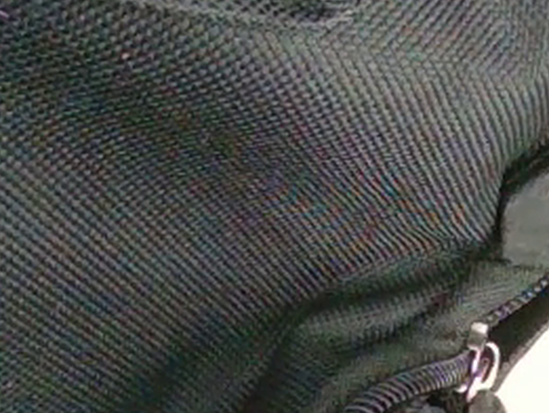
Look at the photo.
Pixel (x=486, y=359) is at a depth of 14.5 cm.
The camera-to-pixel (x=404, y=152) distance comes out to 11.7 cm.
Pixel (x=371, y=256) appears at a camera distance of 13.1 cm.
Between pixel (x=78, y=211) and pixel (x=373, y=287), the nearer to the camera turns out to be pixel (x=78, y=211).
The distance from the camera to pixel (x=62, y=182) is 11.3 cm.
